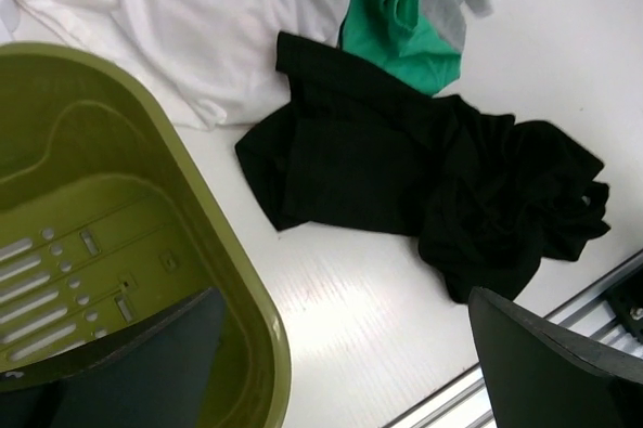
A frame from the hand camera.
**Question:** where is the black fabric garment located at (x=364, y=153) relative to the adjacent green garment located at (x=386, y=29) in camera left/right, up/down, forward/back terms? (Unit: cm)
**Answer:** 2.2 centimetres left; 12.7 centimetres down; 0.9 centimetres back.

**Question:** is the robot's gripper to the right of the green basket located at (x=114, y=227)?
**Answer:** Yes.

**Question:** As the frame is displayed, does the green basket located at (x=114, y=227) sit down or up from the adjacent green garment located at (x=386, y=29)?
**Answer:** Down.

